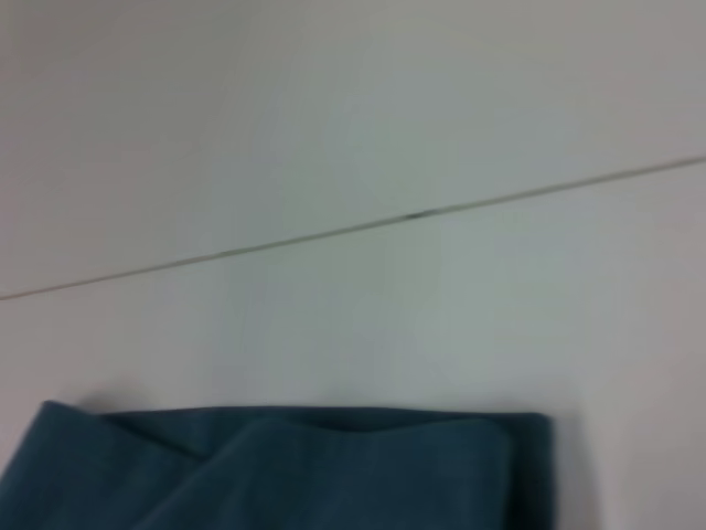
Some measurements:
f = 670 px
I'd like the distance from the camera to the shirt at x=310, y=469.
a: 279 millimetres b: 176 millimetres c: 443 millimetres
a

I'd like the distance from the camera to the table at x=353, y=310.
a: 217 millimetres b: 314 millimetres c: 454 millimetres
b

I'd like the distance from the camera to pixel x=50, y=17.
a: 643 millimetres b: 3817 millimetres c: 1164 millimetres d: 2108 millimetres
a

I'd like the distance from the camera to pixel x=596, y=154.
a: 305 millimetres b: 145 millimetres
a

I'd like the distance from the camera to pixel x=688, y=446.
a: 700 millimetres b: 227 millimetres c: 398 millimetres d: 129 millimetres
b

